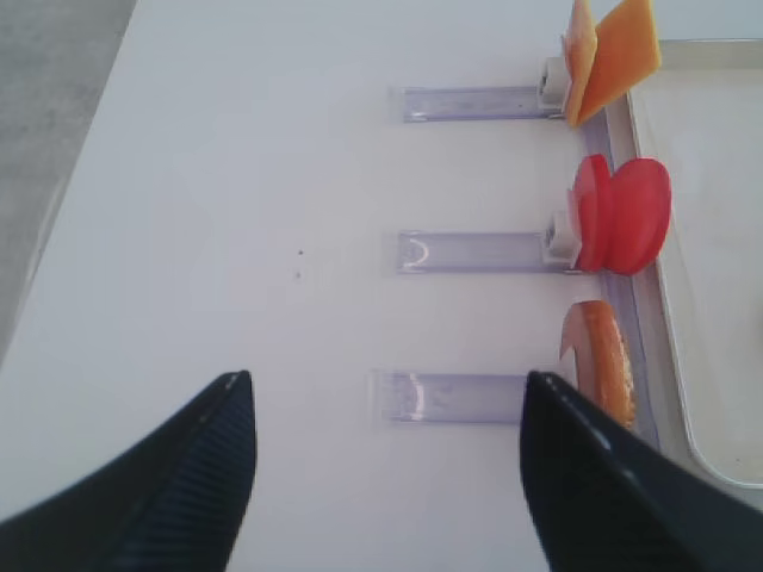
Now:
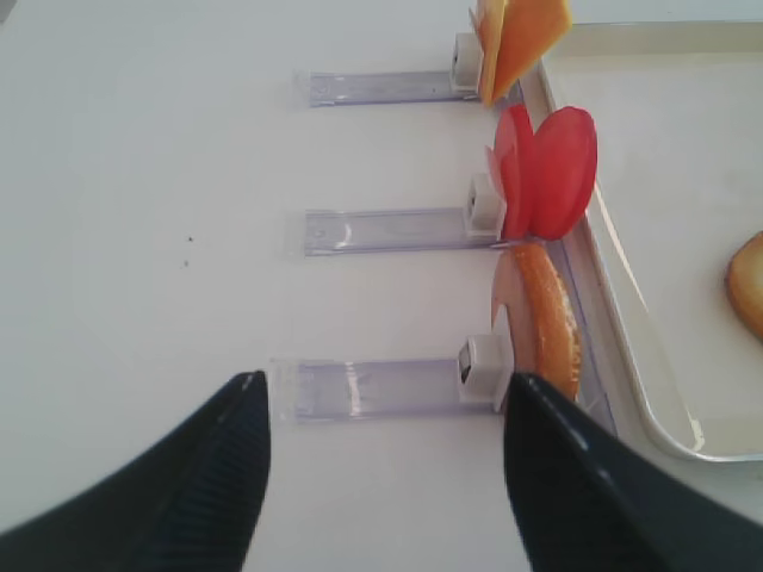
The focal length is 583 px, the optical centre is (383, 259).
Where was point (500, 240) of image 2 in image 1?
[574, 268]
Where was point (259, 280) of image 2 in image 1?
[359, 293]
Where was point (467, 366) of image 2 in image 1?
hidden
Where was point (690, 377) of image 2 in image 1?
[738, 409]
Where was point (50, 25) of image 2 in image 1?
[171, 30]
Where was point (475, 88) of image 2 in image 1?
[560, 108]
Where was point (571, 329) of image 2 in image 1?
[629, 389]
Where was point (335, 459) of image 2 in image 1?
[421, 456]
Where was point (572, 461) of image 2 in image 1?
on the gripper
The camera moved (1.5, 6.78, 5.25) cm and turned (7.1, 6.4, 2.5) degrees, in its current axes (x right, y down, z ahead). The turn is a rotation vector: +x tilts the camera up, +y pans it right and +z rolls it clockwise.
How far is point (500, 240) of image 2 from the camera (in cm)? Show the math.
Same point in image 1: (574, 268)
Lens distortion: small
With the camera's turn undone = (574, 268) rotated by (-7.1, -6.4, -2.5) degrees = (507, 333)
Shift in y = 333 − 240 = 93 px
Pixels from centre = 333 − 259 = 74 px
Depth = (focal length × move down − pixels from centre × move ahead) ÷ shift = (583 × 6.78 − 74 × 5.25) ÷ 93 = (3952.74 − 388.5) ÷ 93 = 3564.24 ÷ 93 = 38.3 cm
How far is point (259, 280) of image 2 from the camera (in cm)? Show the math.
Same point in image 1: (359, 293)
Lens distortion: small
With the camera's turn undone = (359, 293) rotated by (-7.1, -6.4, -2.5) degrees = (295, 370)
Shift in y = 370 − 280 = 90 px
Pixels from centre = 370 − 259 = 111 px
Depth = (focal length × move down − pixels from centre × move ahead) ÷ shift = (583 × 6.78 − 111 × 5.25) ÷ 90 = (3952.74 − 582.75) ÷ 90 = 3369.99 ÷ 90 = 37.4 cm
